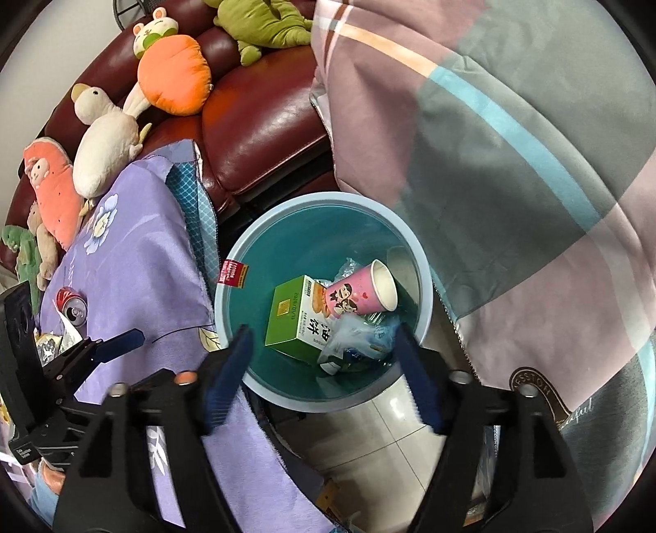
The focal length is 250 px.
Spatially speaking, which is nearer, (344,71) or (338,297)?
(344,71)

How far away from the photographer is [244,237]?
291mm

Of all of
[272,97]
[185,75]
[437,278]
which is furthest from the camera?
[185,75]

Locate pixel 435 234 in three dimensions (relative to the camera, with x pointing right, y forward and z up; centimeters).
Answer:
(11.8, 24.8, 3.2)

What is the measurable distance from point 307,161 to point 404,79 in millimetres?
359

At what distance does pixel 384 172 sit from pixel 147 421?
29.1 centimetres

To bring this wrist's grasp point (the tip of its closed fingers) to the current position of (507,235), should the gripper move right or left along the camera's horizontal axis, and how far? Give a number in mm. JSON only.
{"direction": "right", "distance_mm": 127}

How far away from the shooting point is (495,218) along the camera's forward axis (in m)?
0.147

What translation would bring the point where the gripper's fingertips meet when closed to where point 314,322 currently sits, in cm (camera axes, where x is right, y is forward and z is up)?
(-1.4, 19.2, -3.9)

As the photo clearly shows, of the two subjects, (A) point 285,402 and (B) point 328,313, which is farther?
(B) point 328,313

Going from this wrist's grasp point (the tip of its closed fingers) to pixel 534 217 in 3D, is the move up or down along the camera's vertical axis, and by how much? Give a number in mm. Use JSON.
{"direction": "up", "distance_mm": 64}

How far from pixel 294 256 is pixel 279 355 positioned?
142 mm

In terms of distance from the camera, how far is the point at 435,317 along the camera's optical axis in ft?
1.940

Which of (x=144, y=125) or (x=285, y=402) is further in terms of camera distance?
(x=144, y=125)

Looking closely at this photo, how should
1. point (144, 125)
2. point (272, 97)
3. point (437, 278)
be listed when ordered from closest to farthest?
point (437, 278), point (272, 97), point (144, 125)

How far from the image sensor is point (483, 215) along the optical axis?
6.21 inches

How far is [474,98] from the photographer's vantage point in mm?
117

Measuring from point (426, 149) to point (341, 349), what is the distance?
0.853 ft

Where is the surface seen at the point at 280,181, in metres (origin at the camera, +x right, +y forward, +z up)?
(-0.096, 0.529, 0.184)

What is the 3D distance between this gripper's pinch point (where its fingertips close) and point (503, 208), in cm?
13.8

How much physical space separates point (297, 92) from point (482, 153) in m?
0.424

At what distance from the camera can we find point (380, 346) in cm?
31.8

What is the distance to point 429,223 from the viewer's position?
0.824 feet

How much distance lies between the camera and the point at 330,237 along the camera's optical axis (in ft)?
1.140

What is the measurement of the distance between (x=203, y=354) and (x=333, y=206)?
22.7 centimetres

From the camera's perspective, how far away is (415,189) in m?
0.245

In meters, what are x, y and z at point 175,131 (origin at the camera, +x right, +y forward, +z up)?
(-0.430, 0.562, 0.386)
